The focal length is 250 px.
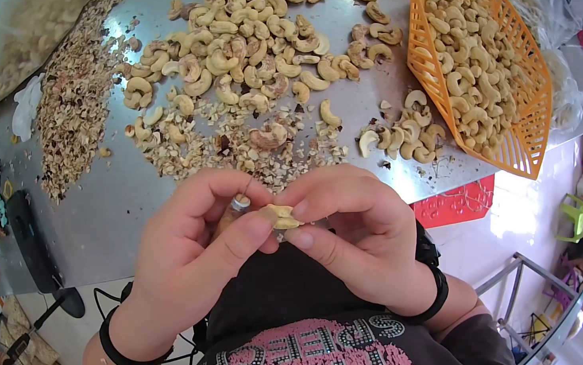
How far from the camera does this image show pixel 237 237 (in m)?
0.119

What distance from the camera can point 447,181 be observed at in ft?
0.764

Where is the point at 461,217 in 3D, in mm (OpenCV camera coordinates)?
(412, 73, 483)

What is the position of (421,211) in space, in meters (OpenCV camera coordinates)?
(0.279, 0.057, 0.471)

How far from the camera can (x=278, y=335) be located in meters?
0.198

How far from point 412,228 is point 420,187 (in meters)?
0.119

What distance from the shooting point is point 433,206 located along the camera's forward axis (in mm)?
469

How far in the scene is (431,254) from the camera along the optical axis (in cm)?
21.5

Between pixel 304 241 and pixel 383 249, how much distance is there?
0.157ft

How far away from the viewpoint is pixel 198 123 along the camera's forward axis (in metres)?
0.207

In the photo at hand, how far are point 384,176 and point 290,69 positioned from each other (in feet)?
0.431

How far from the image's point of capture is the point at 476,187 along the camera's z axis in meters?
0.469

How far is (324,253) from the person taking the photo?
0.133 meters

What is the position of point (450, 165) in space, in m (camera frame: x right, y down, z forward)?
(0.176, -0.023, 0.229)

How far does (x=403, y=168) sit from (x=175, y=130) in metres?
0.220

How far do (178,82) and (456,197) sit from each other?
22.31 inches

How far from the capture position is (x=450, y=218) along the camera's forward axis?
0.484 metres
